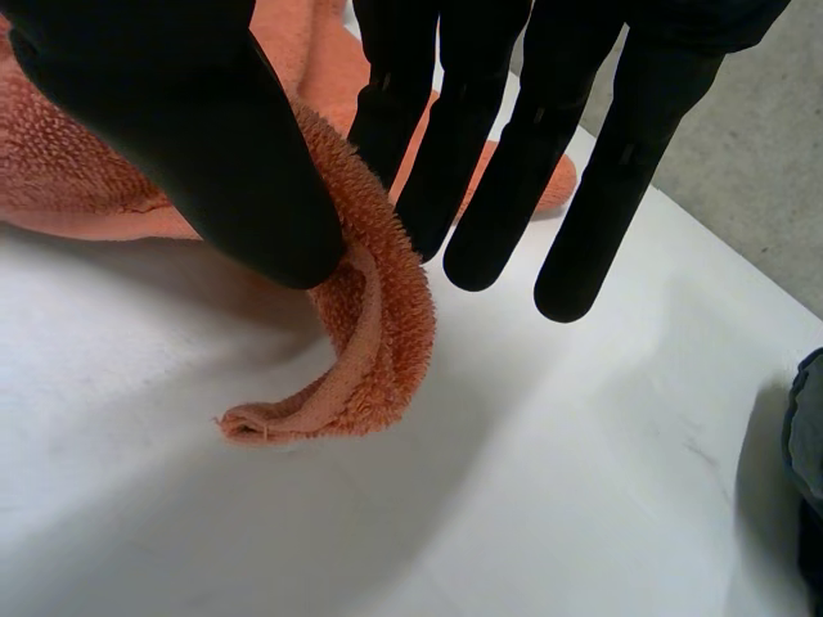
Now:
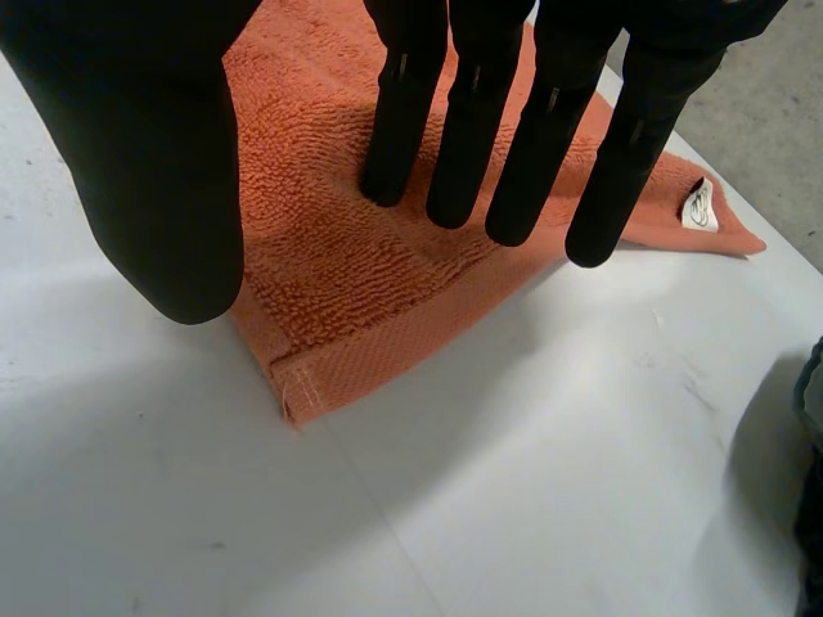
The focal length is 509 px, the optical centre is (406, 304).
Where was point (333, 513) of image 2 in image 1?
out of view
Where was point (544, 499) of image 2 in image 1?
[600, 588]
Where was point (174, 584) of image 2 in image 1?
out of view
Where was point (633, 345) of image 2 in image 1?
[639, 416]
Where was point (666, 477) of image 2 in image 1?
[689, 540]
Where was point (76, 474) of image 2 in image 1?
out of view
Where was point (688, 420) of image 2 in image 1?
[696, 479]
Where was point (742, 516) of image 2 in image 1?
[755, 561]
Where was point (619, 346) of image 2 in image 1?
[629, 421]
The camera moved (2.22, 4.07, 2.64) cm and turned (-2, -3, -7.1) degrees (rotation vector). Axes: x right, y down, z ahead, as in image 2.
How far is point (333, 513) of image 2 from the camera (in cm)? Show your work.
Same point in image 1: out of view, so can't triangulate
Depth by eye ≈ 10.3 cm
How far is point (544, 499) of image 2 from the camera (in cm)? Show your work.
Same point in image 1: (600, 588)
Lens distortion: small
With the camera's turn undone = (600, 588) rotated by (2, 3, 7.1) degrees = (591, 594)
Disparity in y = 594 - 499 = 95 px
Pixels from centre = 594 - 304 = 290 px
Depth = (focal length · move down - pixels from centre · move ahead) / disparity = (509 · 4.07 - 290 · 2.64) / 95 = (2071.63 - 765.6) / 95 = 1306.03 / 95 = 13.7 cm
